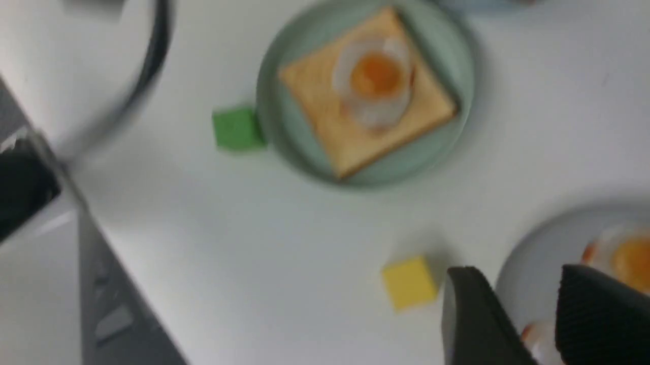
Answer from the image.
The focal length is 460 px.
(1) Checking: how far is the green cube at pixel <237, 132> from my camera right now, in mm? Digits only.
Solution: 395
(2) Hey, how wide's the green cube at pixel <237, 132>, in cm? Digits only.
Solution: 3.8
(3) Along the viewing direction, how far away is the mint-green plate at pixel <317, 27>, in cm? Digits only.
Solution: 42.3
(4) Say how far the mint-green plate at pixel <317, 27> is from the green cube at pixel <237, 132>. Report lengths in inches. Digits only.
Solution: 4.9
